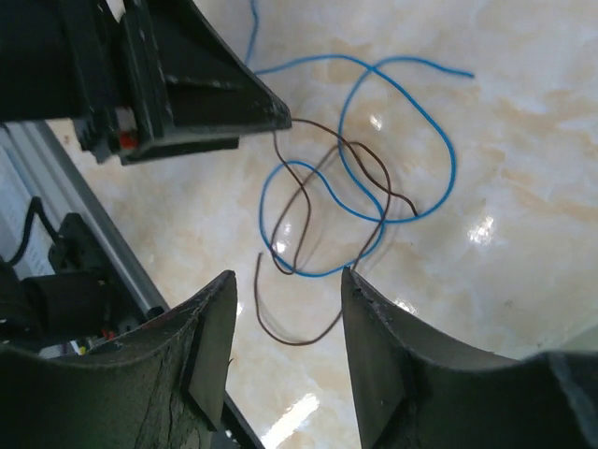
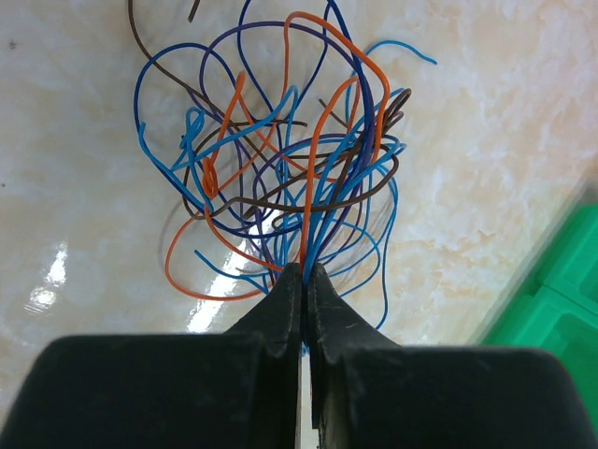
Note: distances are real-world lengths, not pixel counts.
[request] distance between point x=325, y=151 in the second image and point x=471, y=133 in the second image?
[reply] around 13.7 cm
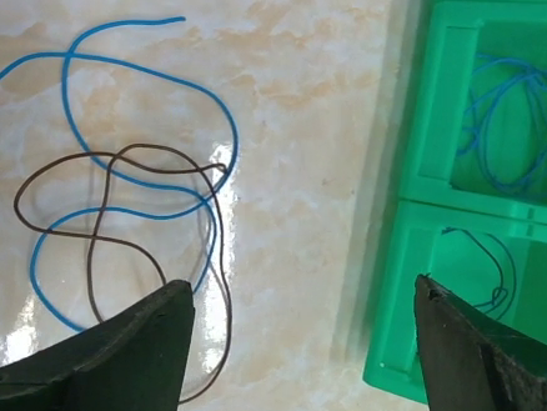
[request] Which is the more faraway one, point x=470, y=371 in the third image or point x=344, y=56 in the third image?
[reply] point x=344, y=56 in the third image
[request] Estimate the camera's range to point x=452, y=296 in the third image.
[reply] around 12.0 cm
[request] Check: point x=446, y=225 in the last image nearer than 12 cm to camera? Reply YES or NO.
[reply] NO
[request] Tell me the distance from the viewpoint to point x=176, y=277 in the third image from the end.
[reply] around 31.4 cm
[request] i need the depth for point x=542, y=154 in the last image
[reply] around 38.4 cm
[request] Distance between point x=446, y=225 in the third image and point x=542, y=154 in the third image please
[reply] around 16.2 cm
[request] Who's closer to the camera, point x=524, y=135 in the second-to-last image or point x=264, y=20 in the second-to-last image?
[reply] point x=264, y=20 in the second-to-last image
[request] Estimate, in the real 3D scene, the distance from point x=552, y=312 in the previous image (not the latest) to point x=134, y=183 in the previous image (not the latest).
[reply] around 38.8 cm
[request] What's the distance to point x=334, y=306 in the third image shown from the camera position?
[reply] around 31.9 cm
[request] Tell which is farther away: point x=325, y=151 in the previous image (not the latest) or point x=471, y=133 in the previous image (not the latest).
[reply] point x=471, y=133 in the previous image (not the latest)
